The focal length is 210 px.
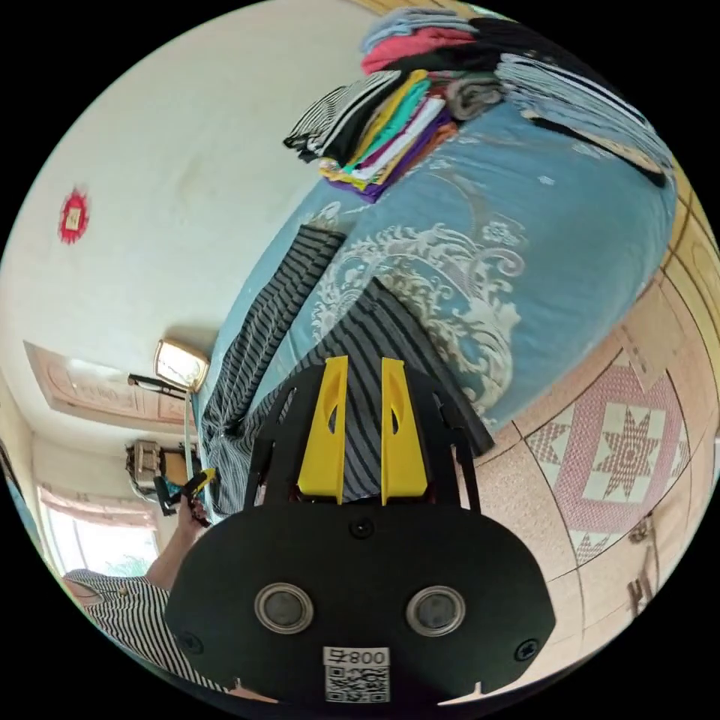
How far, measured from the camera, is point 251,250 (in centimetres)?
86.6

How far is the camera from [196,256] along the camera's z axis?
75.4 centimetres

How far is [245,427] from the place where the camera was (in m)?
0.624

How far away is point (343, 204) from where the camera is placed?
54.2cm

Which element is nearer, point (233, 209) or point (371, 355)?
point (371, 355)

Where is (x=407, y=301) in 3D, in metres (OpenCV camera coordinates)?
(0.072, -0.107, 0.333)

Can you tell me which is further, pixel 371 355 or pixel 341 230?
pixel 341 230

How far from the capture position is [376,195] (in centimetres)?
43.2

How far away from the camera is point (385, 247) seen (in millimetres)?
388

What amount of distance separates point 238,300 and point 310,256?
0.649 metres

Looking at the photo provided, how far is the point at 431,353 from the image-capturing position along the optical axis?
27.8 centimetres

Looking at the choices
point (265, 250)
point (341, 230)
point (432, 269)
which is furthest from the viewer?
point (265, 250)

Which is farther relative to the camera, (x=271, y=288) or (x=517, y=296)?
(x=271, y=288)

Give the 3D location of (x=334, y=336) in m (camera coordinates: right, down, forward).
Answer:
(-0.059, -0.060, 0.410)

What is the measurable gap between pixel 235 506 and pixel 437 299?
90.7cm

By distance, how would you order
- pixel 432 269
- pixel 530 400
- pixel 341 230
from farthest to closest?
pixel 341 230 > pixel 432 269 > pixel 530 400

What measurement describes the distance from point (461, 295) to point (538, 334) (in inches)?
4.73

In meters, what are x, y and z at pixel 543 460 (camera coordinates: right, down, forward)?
(0.730, 0.378, 0.614)

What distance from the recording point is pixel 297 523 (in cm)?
4.4

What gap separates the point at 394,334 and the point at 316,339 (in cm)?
21.9

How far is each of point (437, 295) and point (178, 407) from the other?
2366mm

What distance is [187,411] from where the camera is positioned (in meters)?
1.157

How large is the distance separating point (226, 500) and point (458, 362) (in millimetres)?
969
